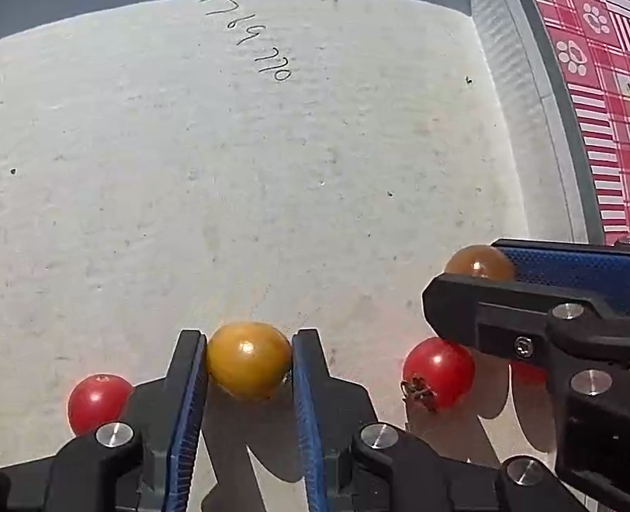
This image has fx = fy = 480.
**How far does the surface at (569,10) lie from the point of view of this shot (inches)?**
7

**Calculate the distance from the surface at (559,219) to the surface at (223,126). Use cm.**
11

